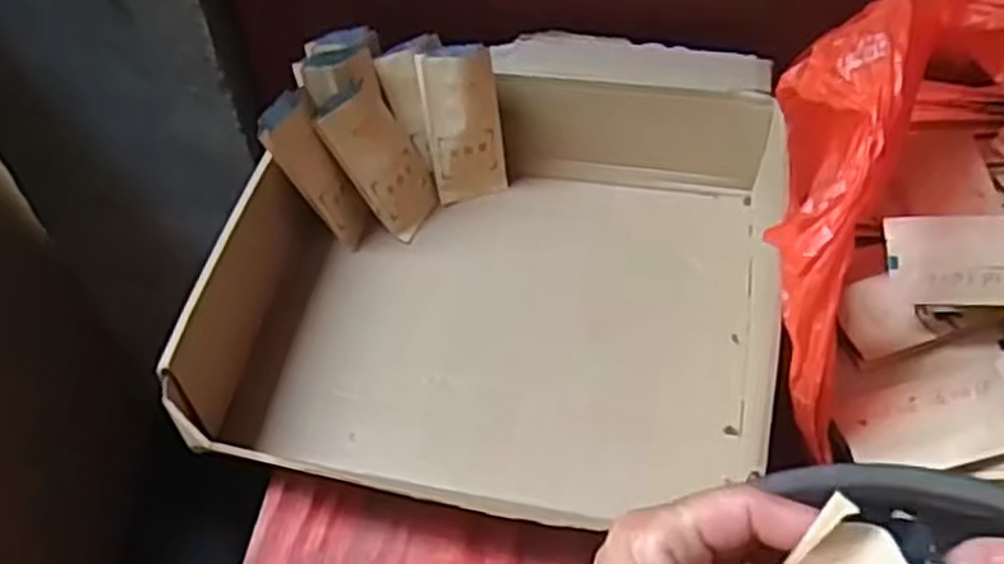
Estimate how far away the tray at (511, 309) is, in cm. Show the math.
Opposite edges: (162, 352), (779, 348)
Real size ~ 40.2 cm
Size in pixels = sqrt((779 - 162)**2 + (352 - 348)**2) = 617 px
Focal length ~ 890 px
Distance = focal length * real size / size in pixels = 890 * 40.2 / 617 = 58.0 cm
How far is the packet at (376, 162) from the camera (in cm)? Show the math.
Opposite edges: (334, 95), (424, 221)
Real size ~ 10.9 cm
Size in pixels = sqrt((424 - 334)**2 + (221 - 95)**2) = 155 px
Distance = focal length * real size / size in pixels = 890 * 10.9 / 155 = 62.6 cm
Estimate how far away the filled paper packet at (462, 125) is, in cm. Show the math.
Opposite edges: (451, 45), (475, 197)
Real size ~ 11.0 cm
Size in pixels = sqrt((475 - 451)**2 + (197 - 45)**2) = 154 px
Distance = focal length * real size / size in pixels = 890 * 11.0 / 154 = 63.6 cm
